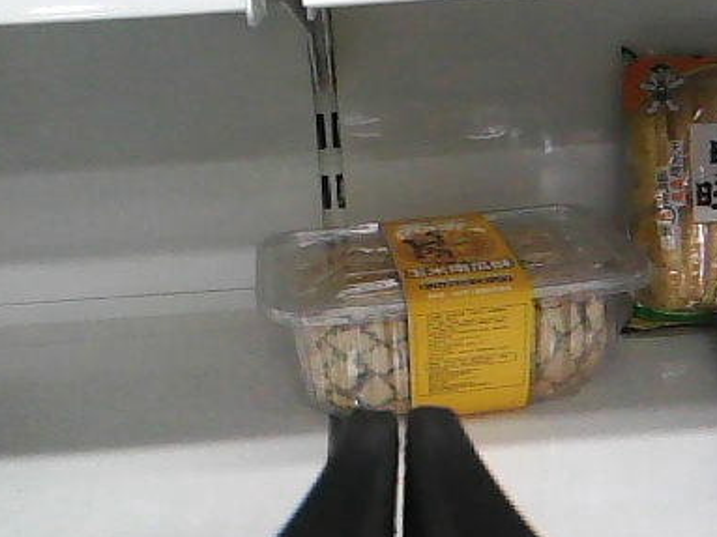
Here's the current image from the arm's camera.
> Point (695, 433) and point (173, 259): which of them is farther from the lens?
Point (173, 259)
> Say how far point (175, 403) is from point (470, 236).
23.0 centimeters
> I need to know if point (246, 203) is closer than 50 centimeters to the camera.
No
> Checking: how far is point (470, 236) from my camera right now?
61.1 centimeters
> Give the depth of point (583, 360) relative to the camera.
57.6 centimeters
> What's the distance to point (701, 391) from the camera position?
58.6 centimeters
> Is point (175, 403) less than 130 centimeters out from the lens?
Yes
